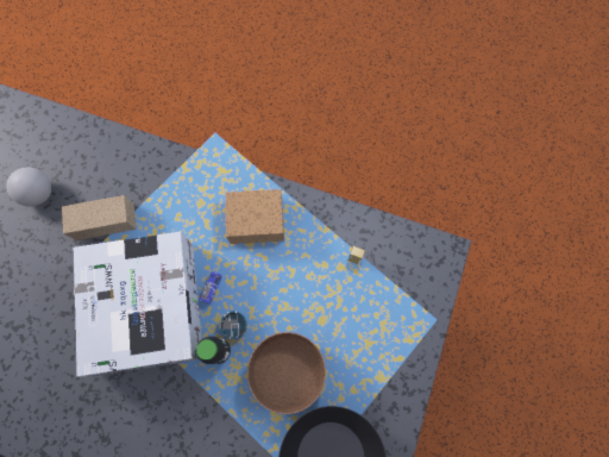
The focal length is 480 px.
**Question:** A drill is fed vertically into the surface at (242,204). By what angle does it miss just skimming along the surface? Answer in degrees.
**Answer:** 90

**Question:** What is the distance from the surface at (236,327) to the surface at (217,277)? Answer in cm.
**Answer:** 10

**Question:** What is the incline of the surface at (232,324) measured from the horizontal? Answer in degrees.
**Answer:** 1

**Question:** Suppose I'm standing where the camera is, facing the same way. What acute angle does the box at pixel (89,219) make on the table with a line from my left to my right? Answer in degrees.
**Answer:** 11

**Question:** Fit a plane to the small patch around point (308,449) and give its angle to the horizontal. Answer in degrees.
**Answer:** 0

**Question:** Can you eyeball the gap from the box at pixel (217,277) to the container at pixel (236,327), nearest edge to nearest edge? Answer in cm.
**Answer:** 4

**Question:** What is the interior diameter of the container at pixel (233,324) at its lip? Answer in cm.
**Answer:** 4

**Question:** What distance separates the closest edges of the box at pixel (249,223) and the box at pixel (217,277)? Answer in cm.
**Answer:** 6

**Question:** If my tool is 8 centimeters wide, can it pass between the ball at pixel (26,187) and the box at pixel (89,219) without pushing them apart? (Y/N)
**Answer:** N

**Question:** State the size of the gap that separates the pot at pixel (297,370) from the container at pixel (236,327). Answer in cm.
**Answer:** 4

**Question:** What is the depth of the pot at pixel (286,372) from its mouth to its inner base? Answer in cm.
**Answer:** 5

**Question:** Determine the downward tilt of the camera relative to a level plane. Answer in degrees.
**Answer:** 74

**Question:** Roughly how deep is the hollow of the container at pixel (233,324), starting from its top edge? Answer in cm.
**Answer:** 2

